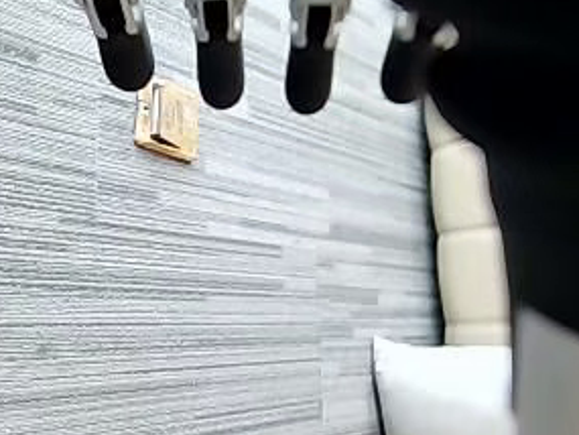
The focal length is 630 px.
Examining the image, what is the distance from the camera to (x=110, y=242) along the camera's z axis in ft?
2.56

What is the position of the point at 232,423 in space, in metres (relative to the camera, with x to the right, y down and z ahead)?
(-0.079, 0.290, 0.905)

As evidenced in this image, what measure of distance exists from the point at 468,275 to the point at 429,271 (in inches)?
3.48

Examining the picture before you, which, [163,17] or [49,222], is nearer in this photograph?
[49,222]

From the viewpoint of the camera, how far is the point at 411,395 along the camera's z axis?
3.965 feet

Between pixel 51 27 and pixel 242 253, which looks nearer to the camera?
pixel 51 27

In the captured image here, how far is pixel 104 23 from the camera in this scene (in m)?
0.16

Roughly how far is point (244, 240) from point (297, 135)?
8.55 inches

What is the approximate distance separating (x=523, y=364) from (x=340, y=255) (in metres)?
1.04

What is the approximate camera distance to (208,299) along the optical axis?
887mm

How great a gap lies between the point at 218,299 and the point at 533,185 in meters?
0.85

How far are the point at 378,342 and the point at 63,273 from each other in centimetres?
63.6

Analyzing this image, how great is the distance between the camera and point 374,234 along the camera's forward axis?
1.20 meters

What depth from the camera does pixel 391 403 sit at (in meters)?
1.19

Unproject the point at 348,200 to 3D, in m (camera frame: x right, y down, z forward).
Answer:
(0.108, -0.031, 1.143)

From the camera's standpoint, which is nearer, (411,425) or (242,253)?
(242,253)

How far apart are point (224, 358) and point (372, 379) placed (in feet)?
1.19

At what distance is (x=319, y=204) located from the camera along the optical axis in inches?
42.58

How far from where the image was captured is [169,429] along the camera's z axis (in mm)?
825

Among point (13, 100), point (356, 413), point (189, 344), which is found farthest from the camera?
point (356, 413)

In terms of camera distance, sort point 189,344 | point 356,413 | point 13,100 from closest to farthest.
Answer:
point 13,100, point 189,344, point 356,413

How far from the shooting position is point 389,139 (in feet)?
4.13

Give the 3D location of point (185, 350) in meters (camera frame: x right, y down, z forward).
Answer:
(-0.136, 0.177, 0.854)
